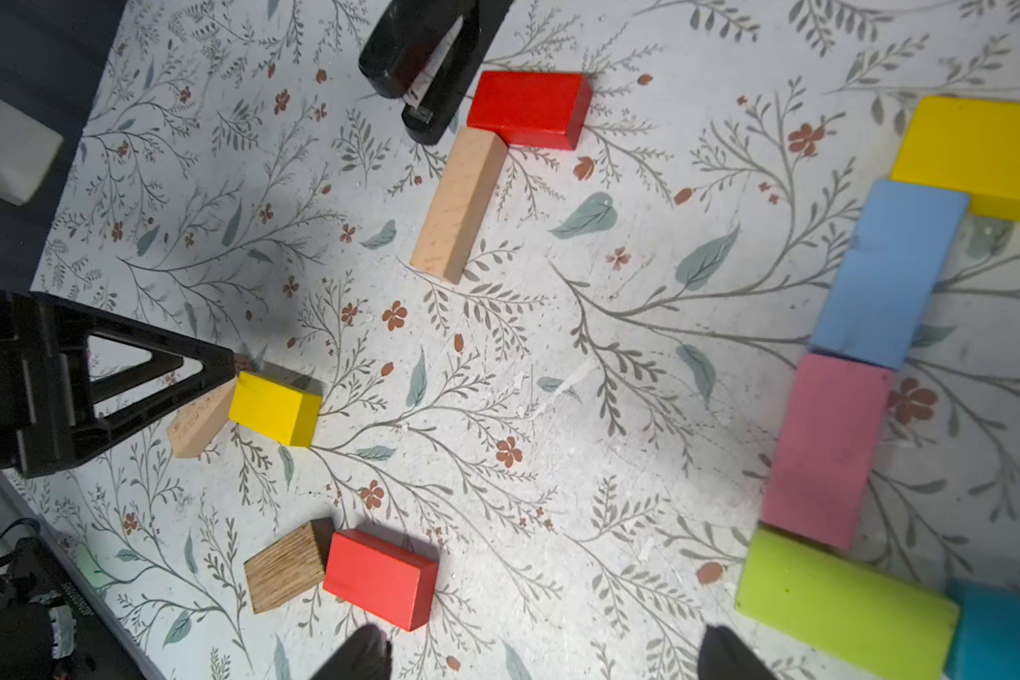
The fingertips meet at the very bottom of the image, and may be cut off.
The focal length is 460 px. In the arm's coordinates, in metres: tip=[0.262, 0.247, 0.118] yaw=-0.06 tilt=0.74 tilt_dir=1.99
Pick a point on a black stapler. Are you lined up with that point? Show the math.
Black stapler: at (419, 17)
Going straight down, the gripper lands at: (647, 564)
Error right in the image ≈ -0.096 m
Error up in the image ≈ 0.242 m
Image right, in the arm's axes = (cos(yaw), sin(yaw)) = (cos(-0.06), sin(-0.06)) = (0.998, -0.060)
Image up, in the arm's axes = (-sin(yaw), cos(yaw)) = (0.060, 0.998)
Move = error right · image right + error up · image up = -0.096 · (0.998, -0.060) + 0.242 · (0.060, 0.998) = (-0.081, 0.247) m
New position = tip + move = (0.262, 0.247) + (-0.081, 0.247) = (0.181, 0.494) m
Length of the move = √((-0.081)² + 0.247²) = 0.260 m
Lined up (within 0.02 m)? 0.260 ≥ 0.02, so no
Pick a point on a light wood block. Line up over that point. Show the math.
Light wood block: at (478, 153)
Going straight down, the gripper lands at: (647, 564)
Error right in the image ≈ -0.078 m
Error up in the image ≈ 0.188 m
Image right, in the arm's axes = (cos(yaw), sin(yaw)) = (cos(-0.06), sin(-0.06)) = (0.998, -0.060)
Image up, in the arm's axes = (-sin(yaw), cos(yaw)) = (0.060, 0.998)
Move = error right · image right + error up · image up = -0.078 · (0.998, -0.060) + 0.188 · (0.060, 0.998) = (-0.067, 0.192) m
New position = tip + move = (0.262, 0.247) + (-0.067, 0.192) = (0.195, 0.439) m
Length of the move = √((-0.067)² + 0.192²) = 0.203 m
Lined up before moving (within 0.02 m)? 0.203 ≥ 0.02, so no
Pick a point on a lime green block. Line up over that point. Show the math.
Lime green block: at (840, 606)
Going straight down, the gripper lands at: (647, 564)
Error right in the image ≈ 0.068 m
Error up in the image ≈ -0.006 m
Image right, in the arm's axes = (cos(yaw), sin(yaw)) = (cos(-0.06), sin(-0.06)) = (0.998, -0.060)
Image up, in the arm's axes = (-sin(yaw), cos(yaw)) = (0.060, 0.998)
Move = error right · image right + error up · image up = 0.068 · (0.998, -0.060) + (-0.006) · (0.060, 0.998) = (0.068, -0.010) m
New position = tip + move = (0.262, 0.247) + (0.068, -0.010) = (0.330, 0.237) m
Length of the move = √(0.068² + (-0.010)²) = 0.069 m
Lined up before moving (within 0.02 m)? 0.069 ≥ 0.02, so no
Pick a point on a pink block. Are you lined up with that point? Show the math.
Pink block: at (840, 391)
Going straight down, the gripper lands at: (647, 564)
Error right in the image ≈ 0.073 m
Error up in the image ≈ 0.063 m
Image right, in the arm's axes = (cos(yaw), sin(yaw)) = (cos(-0.06), sin(-0.06)) = (0.998, -0.060)
Image up, in the arm's axes = (-sin(yaw), cos(yaw)) = (0.060, 0.998)
Move = error right · image right + error up · image up = 0.073 · (0.998, -0.060) + 0.063 · (0.060, 0.998) = (0.077, 0.058) m
New position = tip + move = (0.262, 0.247) + (0.077, 0.058) = (0.339, 0.305) m
Length of the move = √(0.077² + 0.058²) = 0.096 m
Lined up (within 0.02 m)? 0.096 ≥ 0.02, so no
